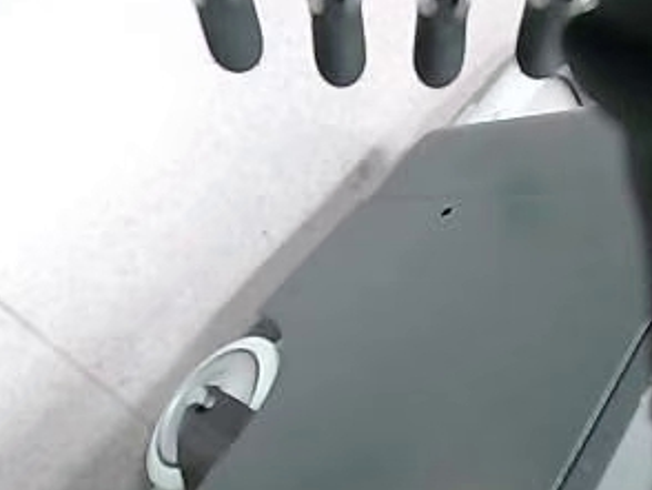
Could you check which is nearer to the camera, the spot at pixel (85, 378) or the spot at pixel (489, 315)?
a. the spot at pixel (85, 378)
b. the spot at pixel (489, 315)
b
Is the spot at pixel (145, 233) nearer to the camera than the spot at pixel (464, 435), or the other way round?
a. the spot at pixel (145, 233)
b. the spot at pixel (464, 435)
b
Are the camera and the spot at pixel (63, 404) separated by more than 1000 mm?
a. No
b. Yes
a
How far would I have to move to get from the spot at pixel (489, 315) to the spot at pixel (63, 404) in a straight line?
a. 375 mm
b. 195 mm
c. 720 mm
a
What is the depth value of the spot at pixel (111, 295)?
a. 1167 mm
b. 2184 mm
c. 333 mm
d. 623 mm
d
